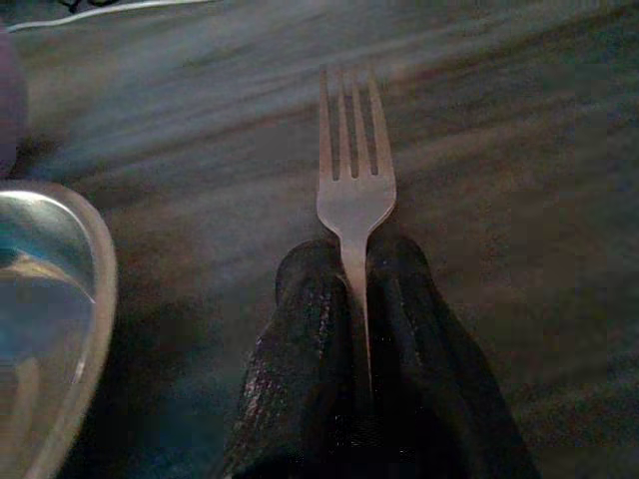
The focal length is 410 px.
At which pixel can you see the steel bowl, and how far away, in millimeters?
(39, 300), 122 millimeters

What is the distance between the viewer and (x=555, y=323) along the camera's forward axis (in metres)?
0.088

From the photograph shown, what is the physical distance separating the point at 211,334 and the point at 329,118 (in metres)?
0.086

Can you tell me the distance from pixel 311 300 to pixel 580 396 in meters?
0.056

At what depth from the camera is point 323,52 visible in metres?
0.179

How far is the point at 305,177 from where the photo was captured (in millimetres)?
129

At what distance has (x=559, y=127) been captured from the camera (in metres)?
0.120

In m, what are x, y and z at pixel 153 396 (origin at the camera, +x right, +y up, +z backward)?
(-0.040, -0.039, -0.095)

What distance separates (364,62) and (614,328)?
0.421 feet

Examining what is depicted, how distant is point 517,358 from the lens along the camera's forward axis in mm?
84

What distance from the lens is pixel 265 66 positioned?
18.5 centimetres

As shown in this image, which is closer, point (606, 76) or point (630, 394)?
point (630, 394)

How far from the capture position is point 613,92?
0.122 meters

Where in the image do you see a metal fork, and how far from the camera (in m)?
(356, 203), 0.118 m

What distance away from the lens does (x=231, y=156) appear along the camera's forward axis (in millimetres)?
145

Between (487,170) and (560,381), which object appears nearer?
(560,381)

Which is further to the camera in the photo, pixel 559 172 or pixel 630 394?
pixel 559 172

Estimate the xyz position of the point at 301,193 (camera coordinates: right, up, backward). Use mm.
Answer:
(-6, 13, -125)

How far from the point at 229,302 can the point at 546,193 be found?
0.092 meters
